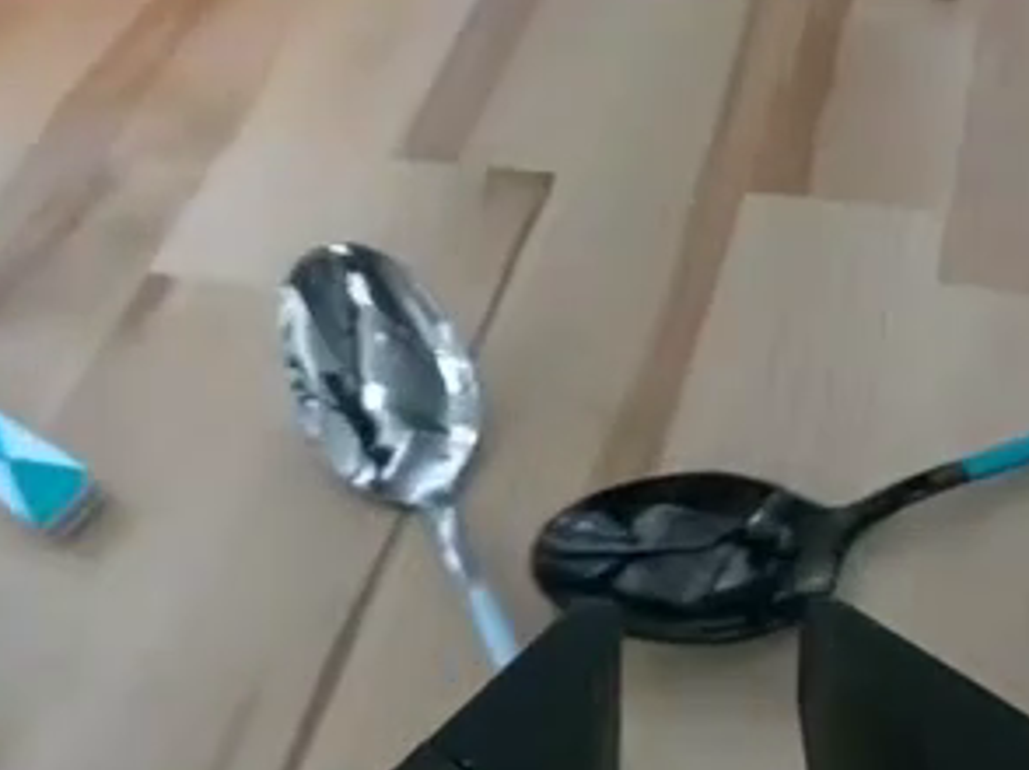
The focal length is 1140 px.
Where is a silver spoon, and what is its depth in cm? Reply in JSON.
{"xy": [383, 386], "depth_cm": 21.1}
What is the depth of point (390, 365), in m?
0.21
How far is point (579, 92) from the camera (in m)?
0.28
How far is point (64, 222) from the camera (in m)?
0.28
